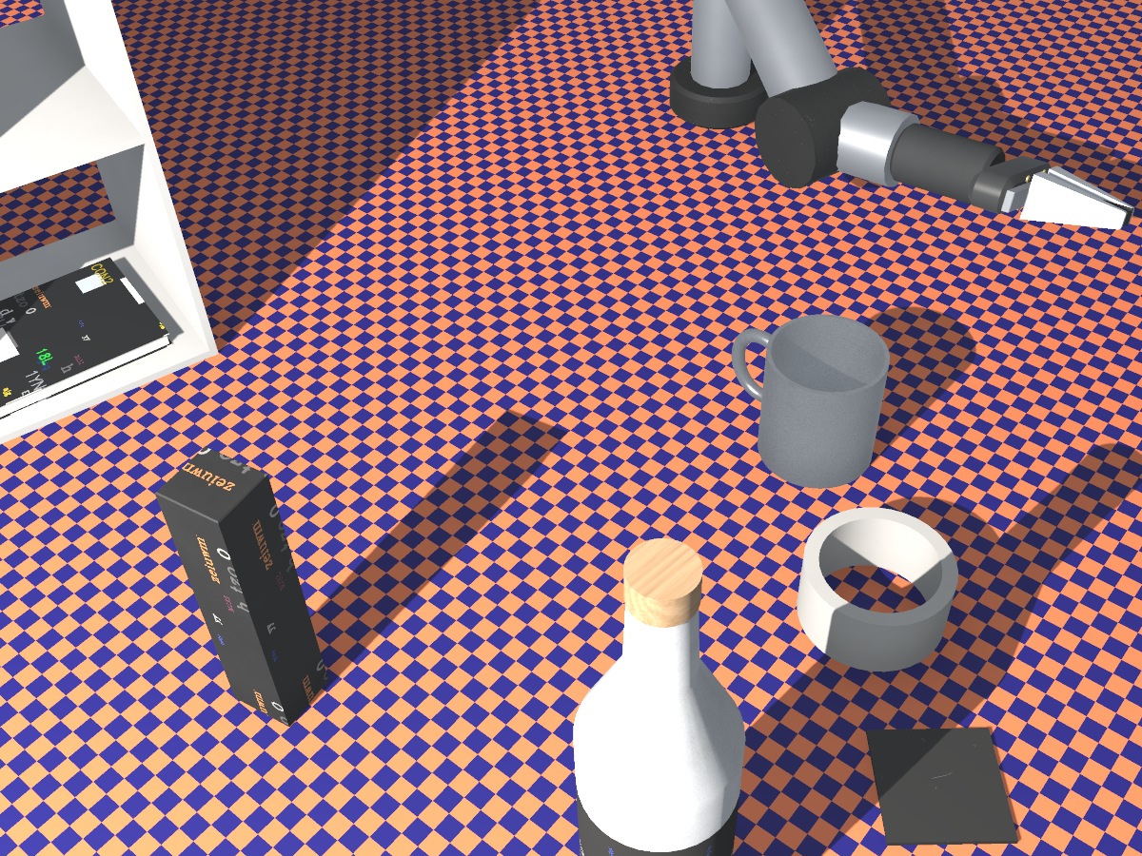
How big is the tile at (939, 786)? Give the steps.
Actual size ≈ 7.3 cm
Endpoints: (877, 787), (1003, 785)
Apparent size = √((1003 − 877)² + (787 − 785)²) = 126 px
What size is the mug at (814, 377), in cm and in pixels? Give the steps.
Actual size ≈ 12.3 cm
Endpoints: (800, 316), (840, 485)
Apparent size = √((840 − 800)² + (485 − 316)²) = 174 px
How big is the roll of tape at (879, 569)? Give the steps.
Actual size ≈ 10.6 cm
Endpoints: (852, 666), (896, 510)
Apparent size = √((896 − 852)² + (666 − 510)²) = 162 px
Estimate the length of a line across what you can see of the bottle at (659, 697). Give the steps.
Actual size ≈ 6.2 cm
Endpoints: (585, 697), (730, 697)
Apparent size = 730 − 585 = 145 px
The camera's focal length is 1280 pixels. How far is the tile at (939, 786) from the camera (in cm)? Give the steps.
Distance from the camera = focal length × actual size / apparent size = 1280 × 7.3 / 126 = 74.2 cm
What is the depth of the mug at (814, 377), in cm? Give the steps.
Distance from the camera = focal length × actual size / apparent size = 1280 × 12.3 / 174 = 90.5 cm
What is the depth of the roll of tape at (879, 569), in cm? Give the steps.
Distance from the camera = focal length × actual size / apparent size = 1280 × 10.6 / 162 = 83.8 cm
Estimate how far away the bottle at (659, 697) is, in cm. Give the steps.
Distance from the camera = focal length × actual size / apparent size = 1280 × 6.2 / 145 = 54.7 cm
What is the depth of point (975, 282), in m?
1.073
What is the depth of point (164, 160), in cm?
124.9
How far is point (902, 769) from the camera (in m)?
0.752
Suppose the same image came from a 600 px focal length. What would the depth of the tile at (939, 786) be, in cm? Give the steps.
Distance from the camera = focal length × actual size / apparent size = 600 × 7.3 / 126 = 34.8 cm
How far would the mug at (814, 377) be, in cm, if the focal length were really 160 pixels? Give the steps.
Distance from the camera = focal length × actual size / apparent size = 160 × 12.3 / 174 = 11.3 cm
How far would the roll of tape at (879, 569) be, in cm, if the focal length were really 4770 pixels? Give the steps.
Distance from the camera = focal length × actual size / apparent size = 4770 × 10.6 / 162 = 312.1 cm
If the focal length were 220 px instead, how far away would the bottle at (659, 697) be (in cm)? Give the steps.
Distance from the camera = focal length × actual size / apparent size = 220 × 6.2 / 145 = 9.4 cm
